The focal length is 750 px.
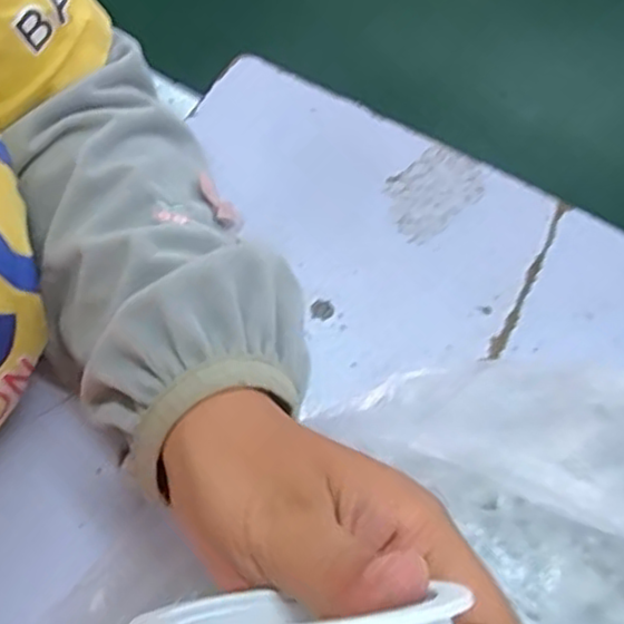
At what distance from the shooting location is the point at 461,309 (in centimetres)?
38.4

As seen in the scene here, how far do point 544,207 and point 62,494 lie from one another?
27.9 centimetres

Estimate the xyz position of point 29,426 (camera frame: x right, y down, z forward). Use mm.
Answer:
(-130, 53, 342)

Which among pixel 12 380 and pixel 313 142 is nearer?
pixel 12 380

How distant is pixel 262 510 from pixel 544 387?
0.578ft

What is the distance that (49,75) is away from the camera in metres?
0.308

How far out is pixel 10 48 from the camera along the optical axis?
289mm

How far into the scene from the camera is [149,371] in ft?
0.801

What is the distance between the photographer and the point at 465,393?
32.6 centimetres

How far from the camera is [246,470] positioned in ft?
0.707

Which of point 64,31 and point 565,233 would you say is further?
point 565,233

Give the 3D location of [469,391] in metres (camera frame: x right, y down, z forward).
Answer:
(0.064, 0.032, 0.328)

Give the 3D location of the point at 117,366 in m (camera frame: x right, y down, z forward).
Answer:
(-0.064, 0.018, 0.245)

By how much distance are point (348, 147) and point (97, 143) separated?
160 mm

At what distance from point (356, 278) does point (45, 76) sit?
0.181 m

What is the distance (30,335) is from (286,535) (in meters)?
0.149

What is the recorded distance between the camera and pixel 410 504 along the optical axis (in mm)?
208

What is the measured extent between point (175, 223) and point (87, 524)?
5.42 inches

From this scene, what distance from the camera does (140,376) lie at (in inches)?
9.61

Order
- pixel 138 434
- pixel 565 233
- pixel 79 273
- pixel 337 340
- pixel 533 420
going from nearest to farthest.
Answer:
pixel 138 434, pixel 79 273, pixel 533 420, pixel 337 340, pixel 565 233

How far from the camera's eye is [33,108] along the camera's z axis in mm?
307

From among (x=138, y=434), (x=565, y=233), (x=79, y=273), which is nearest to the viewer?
(x=138, y=434)

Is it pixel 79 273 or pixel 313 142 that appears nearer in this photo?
pixel 79 273
